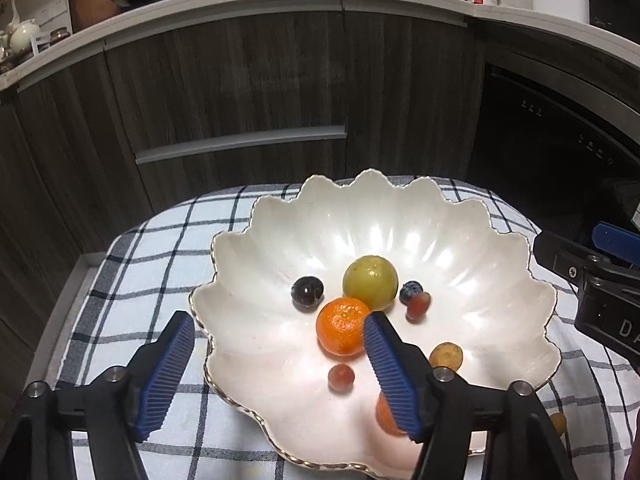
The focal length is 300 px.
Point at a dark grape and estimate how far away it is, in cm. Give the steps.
Location: (308, 291)
Endpoints: (291, 291), (323, 291)
Size in the image = 323 - 291 = 32 px
Real size: about 2.7 cm
Distance = focal length * real size / size in the image = 300 * 2.7 / 32 = 25.3 cm
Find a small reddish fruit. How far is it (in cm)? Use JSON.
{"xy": [418, 307], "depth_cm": 21.9}
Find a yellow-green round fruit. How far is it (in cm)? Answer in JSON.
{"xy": [370, 282], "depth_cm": 21.9}
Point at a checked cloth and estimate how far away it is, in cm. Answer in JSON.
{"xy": [166, 258], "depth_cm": 32.0}
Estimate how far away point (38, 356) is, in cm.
62.8
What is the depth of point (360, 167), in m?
0.805
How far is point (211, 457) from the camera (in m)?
0.162
